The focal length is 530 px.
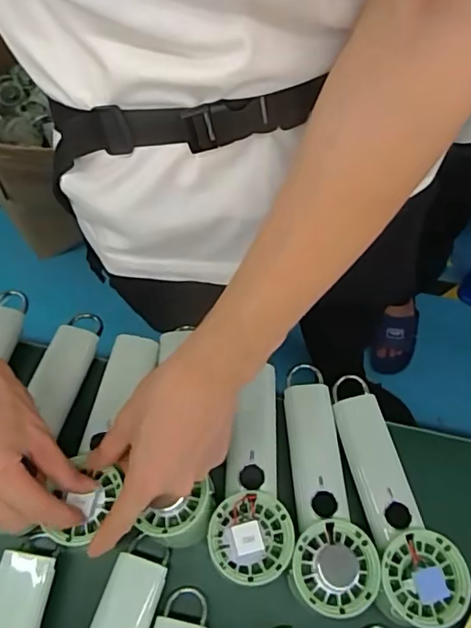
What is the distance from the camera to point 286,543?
40.0 centimetres

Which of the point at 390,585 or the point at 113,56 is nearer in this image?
the point at 113,56

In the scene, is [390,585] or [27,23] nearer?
[27,23]

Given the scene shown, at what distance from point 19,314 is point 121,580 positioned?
0.250 m

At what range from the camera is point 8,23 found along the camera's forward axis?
0.975 feet

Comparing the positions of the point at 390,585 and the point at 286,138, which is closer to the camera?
the point at 286,138

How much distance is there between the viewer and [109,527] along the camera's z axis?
0.369 m

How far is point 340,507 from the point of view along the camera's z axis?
16.87 inches

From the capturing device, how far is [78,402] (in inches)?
18.57

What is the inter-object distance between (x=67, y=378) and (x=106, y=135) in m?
0.235

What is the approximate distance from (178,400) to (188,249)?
0.115 metres

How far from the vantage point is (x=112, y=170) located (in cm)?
34.7

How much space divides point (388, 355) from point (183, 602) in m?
0.943

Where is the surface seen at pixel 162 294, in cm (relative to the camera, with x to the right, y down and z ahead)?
(-16.2, -4.4, 118.5)

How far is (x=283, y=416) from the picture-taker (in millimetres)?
472

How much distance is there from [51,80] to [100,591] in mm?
373

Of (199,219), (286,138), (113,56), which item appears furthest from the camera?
(199,219)

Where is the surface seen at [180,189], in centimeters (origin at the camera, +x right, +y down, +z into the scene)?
(-3.6, -8.3, 35.1)

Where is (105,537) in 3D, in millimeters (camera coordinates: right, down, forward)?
(-89, 152, 374)

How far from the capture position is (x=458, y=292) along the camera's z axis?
53.15 inches

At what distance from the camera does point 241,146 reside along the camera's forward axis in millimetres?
339

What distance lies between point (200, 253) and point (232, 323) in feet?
0.295

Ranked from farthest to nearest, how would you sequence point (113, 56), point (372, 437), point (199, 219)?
point (372, 437) > point (199, 219) > point (113, 56)
